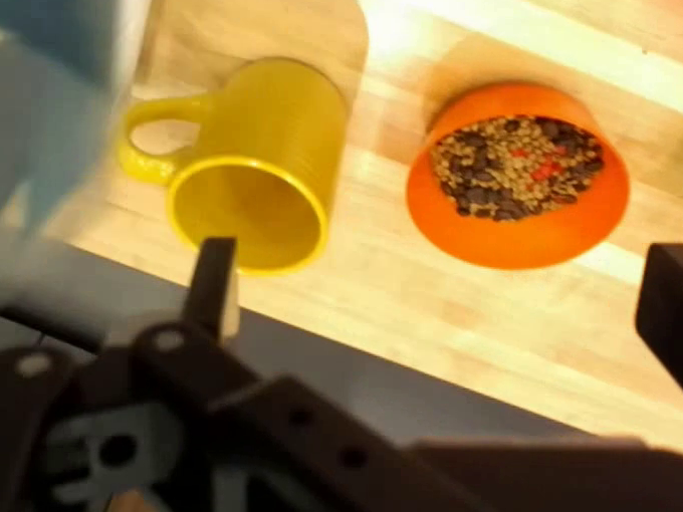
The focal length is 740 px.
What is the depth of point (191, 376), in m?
0.104
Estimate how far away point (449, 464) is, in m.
0.090
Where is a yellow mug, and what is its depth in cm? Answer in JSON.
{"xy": [261, 205], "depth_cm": 42.6}
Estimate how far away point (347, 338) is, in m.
0.608
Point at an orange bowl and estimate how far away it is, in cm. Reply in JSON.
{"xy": [529, 243], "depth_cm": 45.4}
